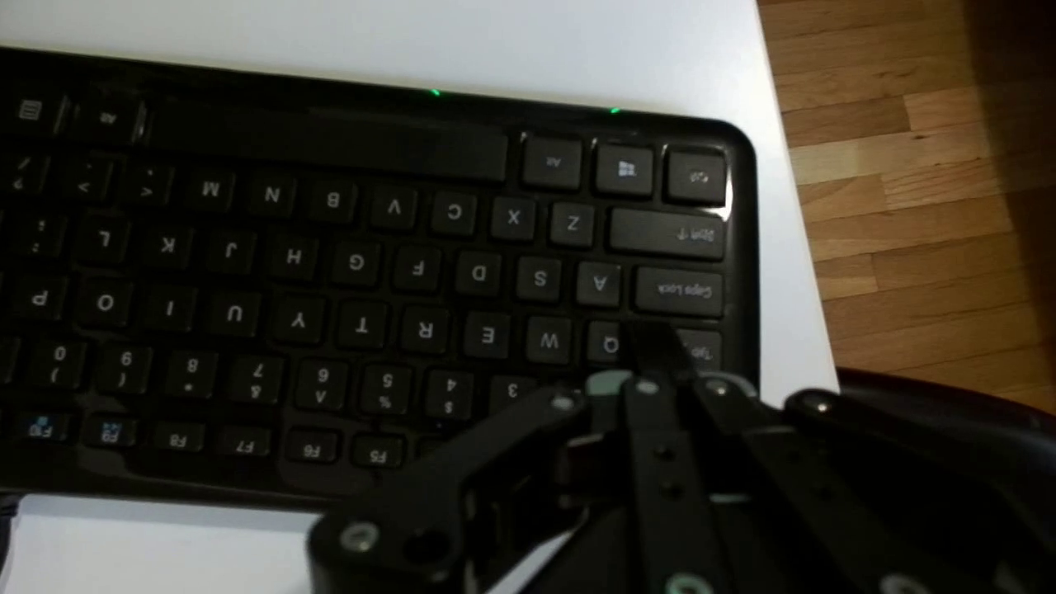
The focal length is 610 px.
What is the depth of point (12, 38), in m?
0.208
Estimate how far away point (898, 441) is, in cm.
10.7
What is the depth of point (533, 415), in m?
0.115
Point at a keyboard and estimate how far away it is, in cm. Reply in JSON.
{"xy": [320, 258], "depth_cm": 18.8}
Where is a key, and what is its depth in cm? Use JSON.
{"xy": [122, 372], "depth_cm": 17.7}
